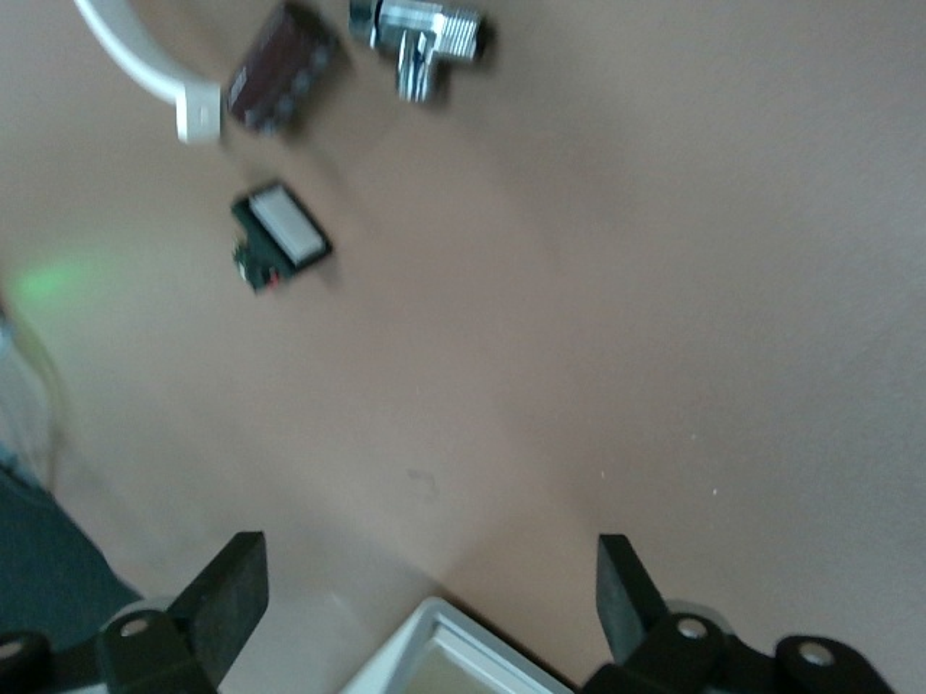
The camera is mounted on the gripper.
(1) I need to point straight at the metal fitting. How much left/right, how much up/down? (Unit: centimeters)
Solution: Left by 0.6 cm and up by 18.8 cm.
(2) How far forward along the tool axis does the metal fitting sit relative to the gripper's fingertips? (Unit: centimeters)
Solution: Around 8.2 cm.
